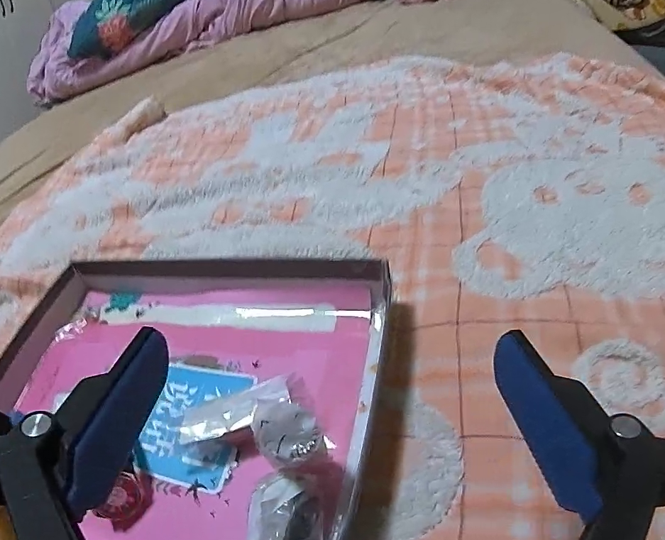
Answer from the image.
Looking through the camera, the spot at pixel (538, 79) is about 50.9 cm away.
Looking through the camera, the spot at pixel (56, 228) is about 51.9 cm away.
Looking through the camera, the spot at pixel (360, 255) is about 34.6 cm away.
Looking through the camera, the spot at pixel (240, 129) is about 60.4 cm away.
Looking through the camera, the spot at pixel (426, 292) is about 30.0 cm away.
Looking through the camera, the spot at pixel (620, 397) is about 19.9 cm away.
